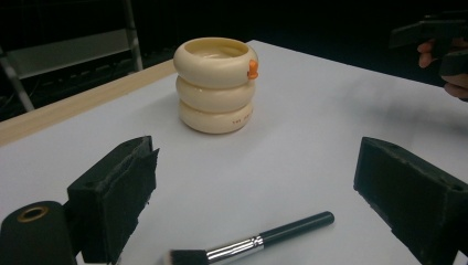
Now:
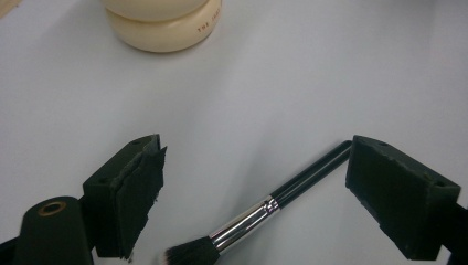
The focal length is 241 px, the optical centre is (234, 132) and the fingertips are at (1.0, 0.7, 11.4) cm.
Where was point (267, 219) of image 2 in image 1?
[253, 250]
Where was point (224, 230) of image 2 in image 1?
[216, 248]
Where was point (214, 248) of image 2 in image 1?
[205, 258]
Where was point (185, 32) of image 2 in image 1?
[224, 122]
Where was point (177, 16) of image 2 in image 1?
[221, 111]
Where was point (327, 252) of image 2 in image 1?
out of view
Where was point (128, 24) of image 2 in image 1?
[190, 111]
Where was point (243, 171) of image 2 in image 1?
[241, 214]
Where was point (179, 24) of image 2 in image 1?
[221, 117]
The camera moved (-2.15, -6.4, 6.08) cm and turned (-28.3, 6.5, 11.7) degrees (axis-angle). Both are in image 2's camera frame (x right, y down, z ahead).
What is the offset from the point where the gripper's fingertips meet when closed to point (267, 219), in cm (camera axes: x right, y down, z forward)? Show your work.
Match in image 1: (253, 250)
Lens distortion: small
Corrected for the turn = (253, 250) rotated by (28.3, -6.5, -11.7) degrees = (234, 120)
Disparity in y = 120 - 219 = -99 px
Pixels from centre = 120 - 132 = -12 px
Depth = (focal length * move down - pixels from centre * move ahead) / disparity = (241 * (-6.4) - (-12) * 6.08) / (-99) = (-1542.4 - (-72.96)) / (-99) = -1469.44 / (-99) = 14.8 cm
Right of the camera = (x - centre x) * depth / focal length = (267 - 234) * 14.8 / 241 = 2.0 cm
Down from the camera = (y - centre y) * depth / focal length = (219 - 132) * 14.8 / 241 = 5.3 cm
From the fingertips = (right, down, depth) - fingertips = (2.0, 5.3, 14.8) - (1.0, 0.7, 11.4) = (1.0, 4.6, 3.4) cm
If I closed now, would that point be between the fingertips? no
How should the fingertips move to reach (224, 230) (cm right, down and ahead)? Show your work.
Match in image 1: (216, 248)
Lens distortion: small
Corrected for the turn = (216, 248) rotated by (28.3, -6.5, -11.7) degrees = (201, 126)
Disparity in y = 126 - 230 = -104 px
Pixels from centre = 126 - 132 = -6 px
Depth = (focal length * move down - pixels from centre * move ahead) / disparity = (241 * (-6.4) - (-6) * 6.08) / (-104) = (-1542.4 - (-36.48)) / (-104) = -1505.92 / (-104) = 14.5 cm
Right of the camera = (x - centre x) * depth / focal length = (224 - 234) * 14.5 / 241 = -0.6 cm
Down from the camera = (y - centre y) * depth / focal length = (230 - 132) * 14.5 / 241 = 5.9 cm
From the fingertips = (right, down, depth) - fingertips = (-0.6, 5.9, 14.5) - (1.0, 0.7, 11.4) = (-1.6, 5.2, 3.1) cm
If I closed now, would that point be between the fingertips? no
